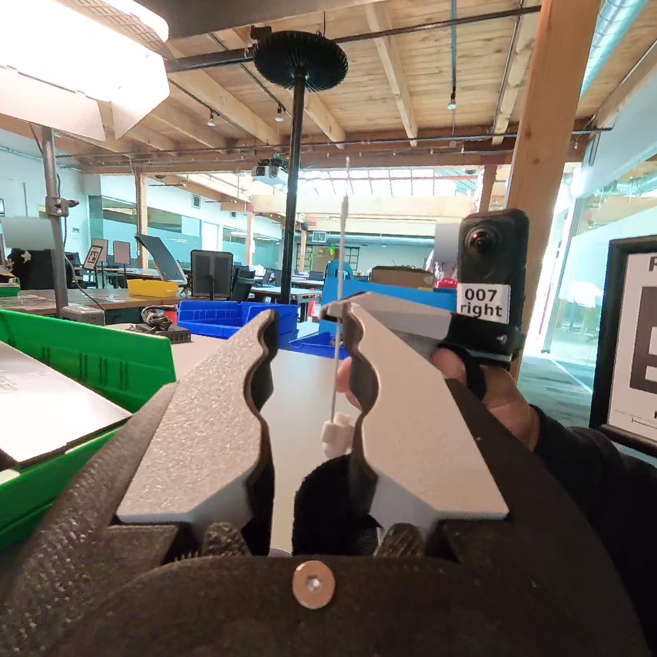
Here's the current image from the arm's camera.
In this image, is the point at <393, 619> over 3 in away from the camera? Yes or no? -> No
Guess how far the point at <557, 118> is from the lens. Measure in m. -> About 1.48 m
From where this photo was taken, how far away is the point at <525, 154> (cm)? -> About 152 cm
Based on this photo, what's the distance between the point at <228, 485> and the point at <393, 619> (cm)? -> About 4 cm
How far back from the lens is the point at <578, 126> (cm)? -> About 496 cm
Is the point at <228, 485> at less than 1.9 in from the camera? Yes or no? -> No
